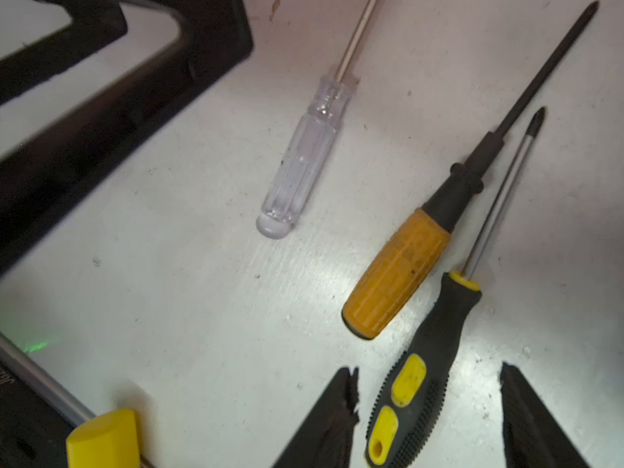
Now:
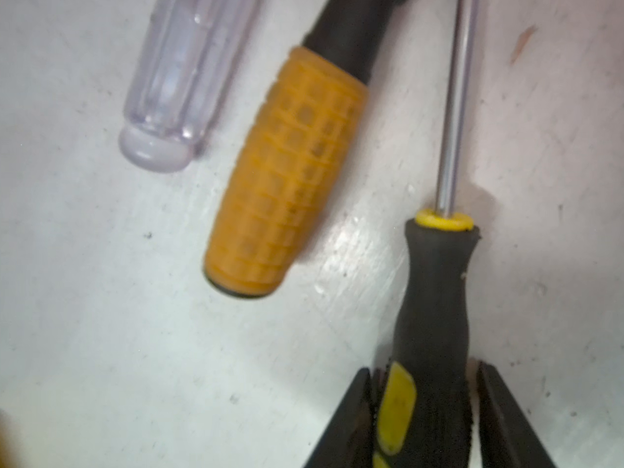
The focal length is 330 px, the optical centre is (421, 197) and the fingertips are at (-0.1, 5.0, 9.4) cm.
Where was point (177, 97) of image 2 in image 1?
[288, 199]
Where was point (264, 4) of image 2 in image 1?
[333, 148]
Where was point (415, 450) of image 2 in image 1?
[415, 406]
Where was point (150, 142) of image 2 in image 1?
[271, 223]
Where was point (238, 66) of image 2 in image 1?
[317, 180]
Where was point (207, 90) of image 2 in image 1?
[301, 194]
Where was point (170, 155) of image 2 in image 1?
[281, 229]
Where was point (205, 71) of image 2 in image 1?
[302, 185]
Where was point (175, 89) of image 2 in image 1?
[287, 195]
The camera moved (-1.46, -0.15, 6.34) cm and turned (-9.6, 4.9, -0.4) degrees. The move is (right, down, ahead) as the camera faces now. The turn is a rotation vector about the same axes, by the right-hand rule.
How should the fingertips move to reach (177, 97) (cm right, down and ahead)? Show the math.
In image 1: (288, 199)
Lens distortion: small
Corrected for the turn = (288, 199) rotated by (9.6, -4.9, 0.4) degrees = (252, 141)
Parallax in x = 252 − 177 = 75 px
Pixels from centre = 252 − 421 = -169 px
Depth = (focal length × move right − pixels from centre × move ahead) ÷ parallax = (330 × (-1.46) − (-169) × 6.34) ÷ 75 = (-481.8 − (-1071.46)) ÷ 75 = 589.66 ÷ 75 = 7.9 cm
Right of the camera ≈ -5.8 cm
Down from the camera ≈ -2.2 cm
From the fingertips = (right, down, depth) − fingertips = (-5.8, -2.2, 7.9) − (-0.1, 5.0, 9.4) = (-5.7, -7.2, -1.5) cm
If I closed now, would that point be between the fingertips? no
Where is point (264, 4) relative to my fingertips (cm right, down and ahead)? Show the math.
In image 1: (333, 148)
Lens distortion: small
Corrected for the turn = (333, 148) rotated by (9.6, -4.9, 0.4) degrees = (298, 86)
Parallax in y = 86 − 4 = 82 px
Pixels from centre = 86 − 197 = -111 px
Depth = (focal length × move down − pixels from centre × move ahead) ÷ parallax = (330 × (-0.15) − (-111) × 6.34) ÷ 82 = (-49.5 − (-703.74)) ÷ 82 = 654.24 ÷ 82 = 8.0 cm
Right of the camera ≈ -3.8 cm
Down from the camera ≈ -4.4 cm
From the fingertips = (right, down, depth) − fingertips = (-3.8, -4.4, 8.0) − (-0.1, 5.0, 9.4) = (-3.7, -9.4, -1.4) cm
If I closed now, would that point be between the fingertips? no
